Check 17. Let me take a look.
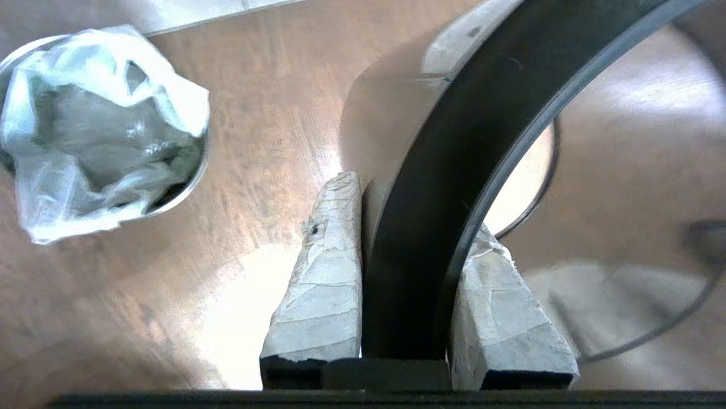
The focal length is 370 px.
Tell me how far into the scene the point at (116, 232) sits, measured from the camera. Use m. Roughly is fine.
0.66

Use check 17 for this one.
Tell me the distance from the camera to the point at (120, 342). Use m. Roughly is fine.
0.69

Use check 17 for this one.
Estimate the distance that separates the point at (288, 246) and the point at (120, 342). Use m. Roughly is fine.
0.37

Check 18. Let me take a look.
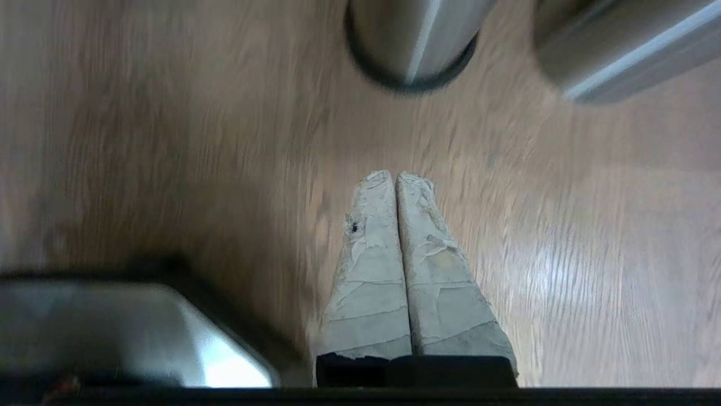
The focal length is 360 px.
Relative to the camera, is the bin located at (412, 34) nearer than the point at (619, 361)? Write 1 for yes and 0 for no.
1

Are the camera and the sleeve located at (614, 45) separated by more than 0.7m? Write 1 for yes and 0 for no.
0

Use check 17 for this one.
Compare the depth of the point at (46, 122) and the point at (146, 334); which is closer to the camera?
point at (46, 122)

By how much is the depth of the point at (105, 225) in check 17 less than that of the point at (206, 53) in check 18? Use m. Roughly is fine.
0.25

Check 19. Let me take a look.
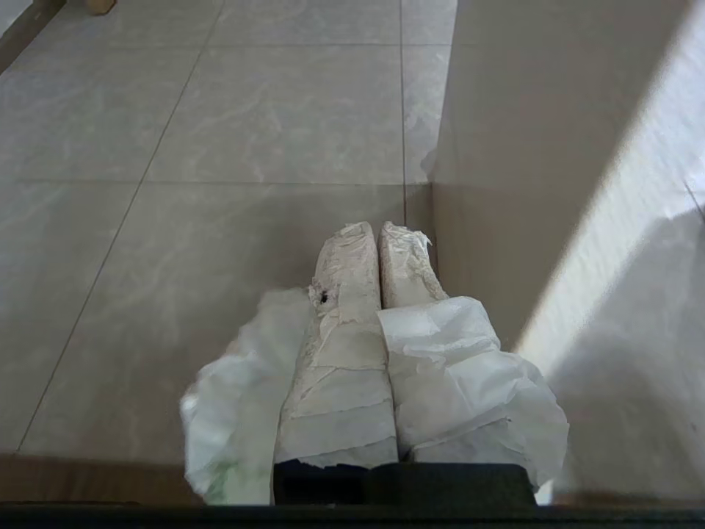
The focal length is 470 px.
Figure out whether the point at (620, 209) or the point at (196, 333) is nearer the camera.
point at (620, 209)

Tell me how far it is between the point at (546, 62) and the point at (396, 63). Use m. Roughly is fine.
1.14

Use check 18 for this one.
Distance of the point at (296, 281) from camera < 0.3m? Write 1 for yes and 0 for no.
0

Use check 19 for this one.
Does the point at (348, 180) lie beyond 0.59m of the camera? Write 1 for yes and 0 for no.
1

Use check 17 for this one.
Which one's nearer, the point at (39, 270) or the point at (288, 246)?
point at (39, 270)

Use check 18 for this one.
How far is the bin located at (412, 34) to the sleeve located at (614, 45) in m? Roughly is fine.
0.28

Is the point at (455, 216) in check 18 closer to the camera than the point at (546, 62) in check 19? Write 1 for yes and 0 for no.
0

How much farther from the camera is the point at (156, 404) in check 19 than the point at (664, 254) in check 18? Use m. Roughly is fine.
0.13

